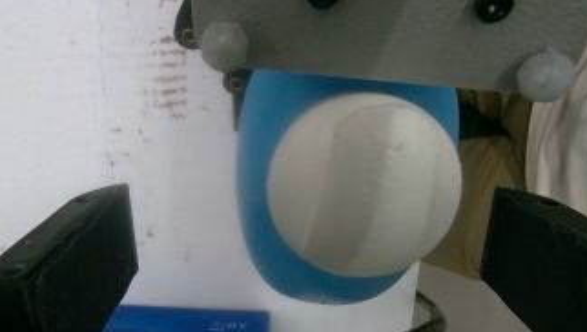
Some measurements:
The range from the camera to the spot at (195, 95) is 13.9in.
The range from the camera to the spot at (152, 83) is 13.8in.
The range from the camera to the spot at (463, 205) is 18.8in.
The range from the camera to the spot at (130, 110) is 13.9in.
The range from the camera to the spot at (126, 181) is 14.3in.
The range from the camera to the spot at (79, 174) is 14.3in.
